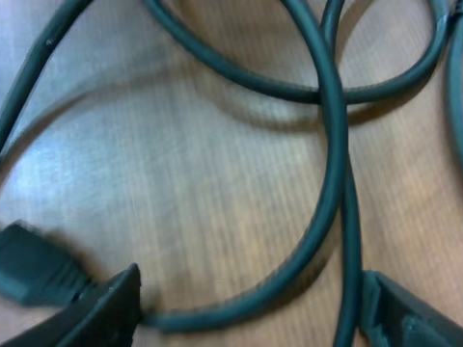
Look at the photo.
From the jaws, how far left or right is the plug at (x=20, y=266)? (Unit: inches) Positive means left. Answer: 2.9
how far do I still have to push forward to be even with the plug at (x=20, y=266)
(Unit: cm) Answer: 0.6
